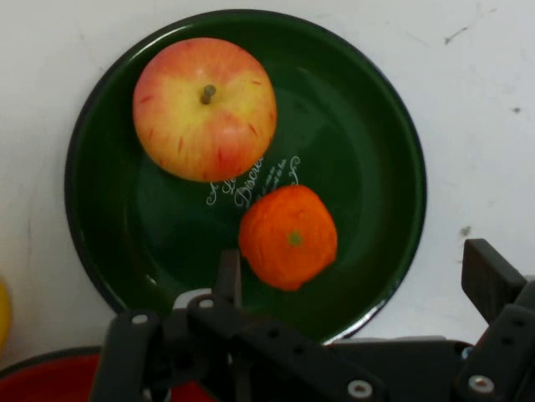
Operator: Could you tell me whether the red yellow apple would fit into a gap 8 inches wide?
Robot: Yes
